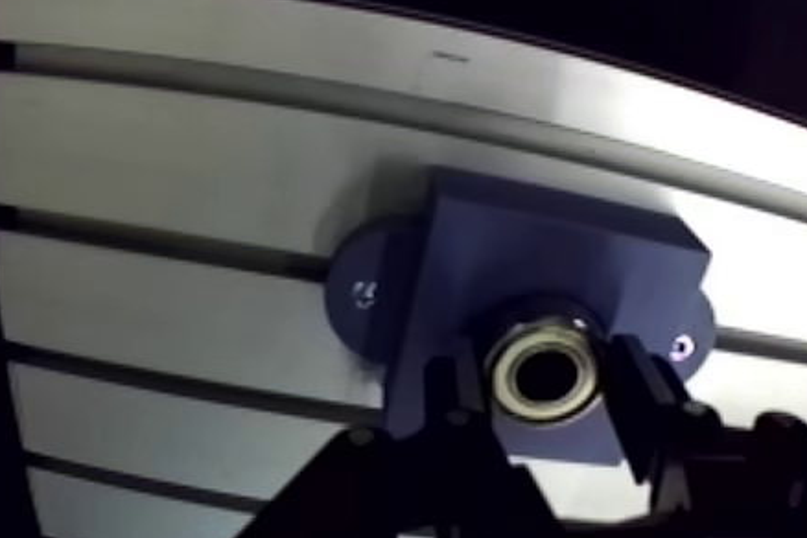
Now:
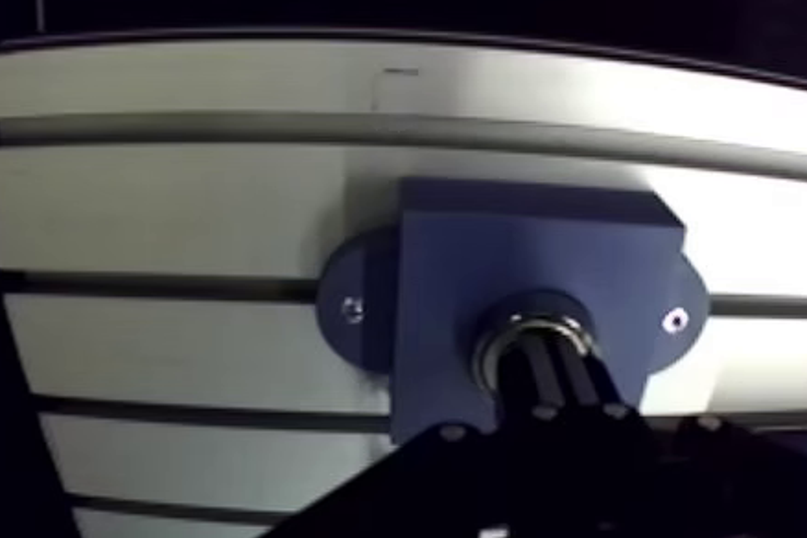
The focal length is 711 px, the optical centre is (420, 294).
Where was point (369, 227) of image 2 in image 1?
[393, 211]
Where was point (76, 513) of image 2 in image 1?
[30, 472]
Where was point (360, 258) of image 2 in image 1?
[380, 242]
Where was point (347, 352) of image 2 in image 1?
[349, 339]
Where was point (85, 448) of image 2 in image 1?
[52, 405]
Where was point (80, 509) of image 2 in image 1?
[35, 468]
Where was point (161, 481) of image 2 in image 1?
[126, 450]
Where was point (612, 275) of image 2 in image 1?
[632, 292]
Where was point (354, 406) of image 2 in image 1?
[344, 395]
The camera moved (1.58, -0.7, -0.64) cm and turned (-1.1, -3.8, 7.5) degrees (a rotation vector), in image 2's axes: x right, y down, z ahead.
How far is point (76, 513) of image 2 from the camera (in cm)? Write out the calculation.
In image 1: (30, 472)
Lens distortion: too large to triangulate
Depth ~ 25.5 cm
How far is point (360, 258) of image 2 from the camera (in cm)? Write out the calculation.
In image 1: (380, 242)
Lens distortion: small
With the camera's turn undone = (380, 242) rotated by (1.1, 3.8, -7.5) degrees = (420, 231)
Shift in x = 420 - 360 = 60 px
Pixels from centre = 420 - 420 = 0 px
Depth = (focal length * move right - pixels from centre * move ahead) / shift = (711 * 1.58 - 0 * (-0.64)) / 60 = (1123.38 - 0) / 60 = 1123.38 / 60 = 18.7 cm
